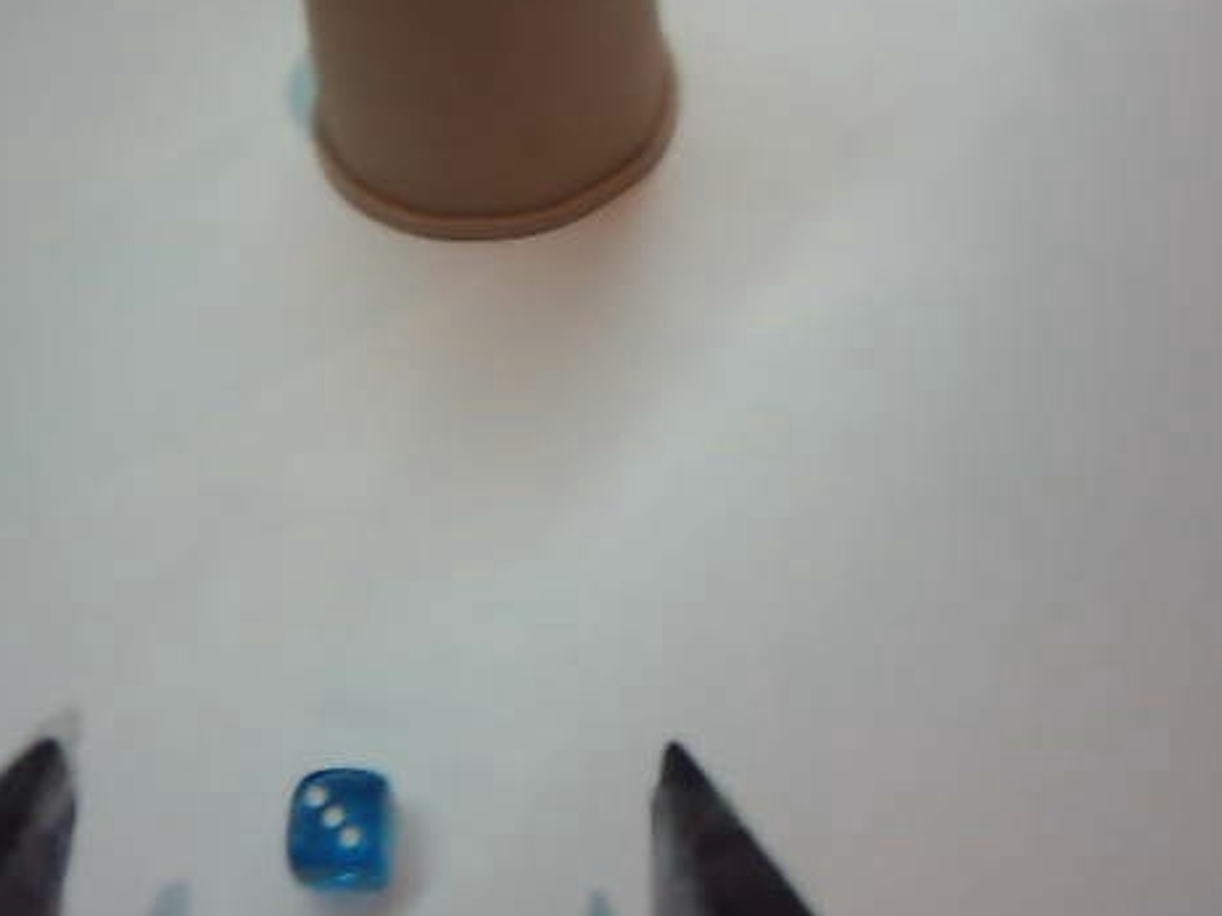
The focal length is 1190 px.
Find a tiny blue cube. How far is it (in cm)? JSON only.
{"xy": [341, 806], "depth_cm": 14.7}
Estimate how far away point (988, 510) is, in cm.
17.2
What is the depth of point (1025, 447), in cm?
17.7
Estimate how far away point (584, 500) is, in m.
0.18
